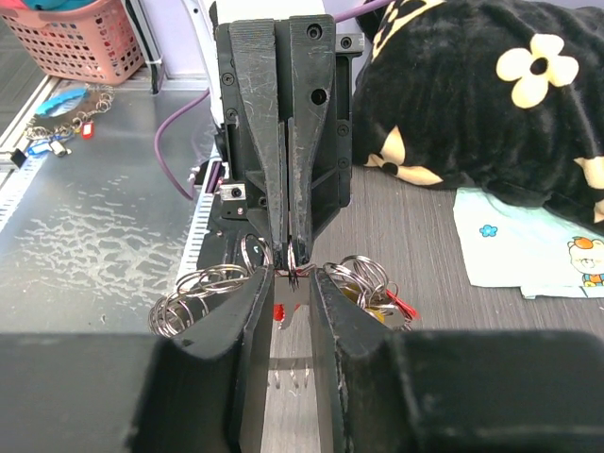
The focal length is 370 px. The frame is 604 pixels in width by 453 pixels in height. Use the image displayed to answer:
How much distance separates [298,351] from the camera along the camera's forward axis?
0.507 m

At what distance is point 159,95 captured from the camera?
0.831 metres

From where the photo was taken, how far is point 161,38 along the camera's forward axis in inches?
31.16

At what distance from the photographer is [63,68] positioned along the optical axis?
842mm

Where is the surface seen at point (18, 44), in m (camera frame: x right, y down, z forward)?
(-0.746, -0.498, 0.983)

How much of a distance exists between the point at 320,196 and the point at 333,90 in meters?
0.055

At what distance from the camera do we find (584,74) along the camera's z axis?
486 mm

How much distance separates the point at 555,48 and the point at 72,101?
3.017 feet

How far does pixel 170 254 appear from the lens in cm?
59.8

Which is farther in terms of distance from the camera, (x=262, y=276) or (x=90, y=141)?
(x=90, y=141)

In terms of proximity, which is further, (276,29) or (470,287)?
(470,287)

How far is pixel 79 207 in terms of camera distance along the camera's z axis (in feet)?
2.166

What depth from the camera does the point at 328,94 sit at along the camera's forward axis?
0.171m

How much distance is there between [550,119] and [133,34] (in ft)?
2.742

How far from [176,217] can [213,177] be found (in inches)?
4.07

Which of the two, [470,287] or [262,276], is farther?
[470,287]

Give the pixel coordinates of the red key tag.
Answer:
[279, 311]

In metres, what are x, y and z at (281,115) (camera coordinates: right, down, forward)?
(-0.007, -0.054, 0.175)
